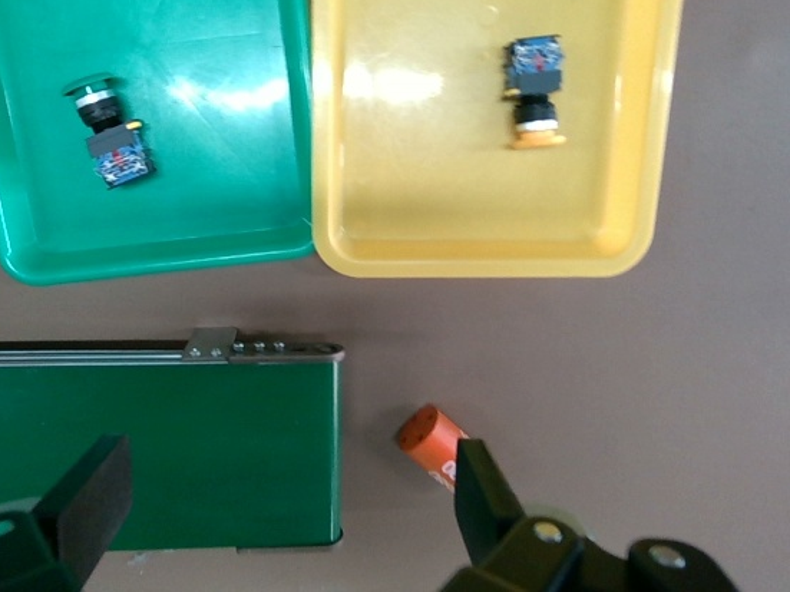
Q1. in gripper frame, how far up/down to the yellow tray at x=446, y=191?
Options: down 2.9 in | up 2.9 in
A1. up 2.9 in

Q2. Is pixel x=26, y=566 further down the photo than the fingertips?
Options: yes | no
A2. yes

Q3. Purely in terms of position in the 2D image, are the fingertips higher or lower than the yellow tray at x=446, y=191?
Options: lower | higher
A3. lower

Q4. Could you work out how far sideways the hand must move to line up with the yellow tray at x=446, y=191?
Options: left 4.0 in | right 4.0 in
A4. right 4.0 in

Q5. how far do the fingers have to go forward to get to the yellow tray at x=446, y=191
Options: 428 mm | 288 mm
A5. 288 mm

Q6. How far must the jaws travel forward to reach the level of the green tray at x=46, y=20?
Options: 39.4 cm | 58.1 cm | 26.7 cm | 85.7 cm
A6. 26.7 cm

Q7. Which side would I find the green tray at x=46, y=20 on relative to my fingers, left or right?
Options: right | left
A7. left

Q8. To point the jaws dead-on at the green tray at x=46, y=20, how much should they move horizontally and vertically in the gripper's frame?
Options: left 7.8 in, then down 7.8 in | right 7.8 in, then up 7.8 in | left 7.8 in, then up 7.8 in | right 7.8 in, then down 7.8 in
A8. left 7.8 in, then up 7.8 in

